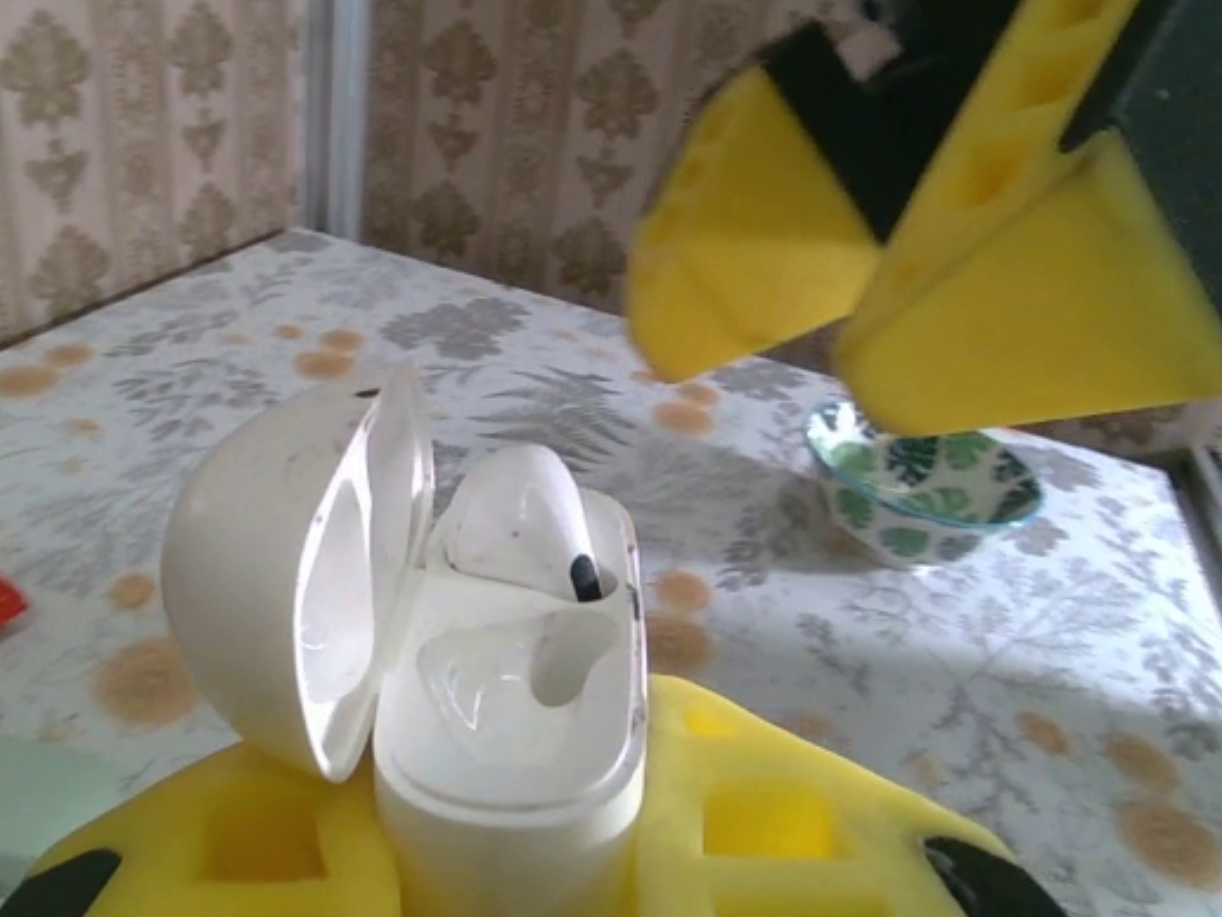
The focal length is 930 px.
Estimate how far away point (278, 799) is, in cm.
6.8
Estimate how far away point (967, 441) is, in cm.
51.9
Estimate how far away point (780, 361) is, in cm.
76.0
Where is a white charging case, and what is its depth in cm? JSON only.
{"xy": [323, 619], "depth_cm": 6.4}
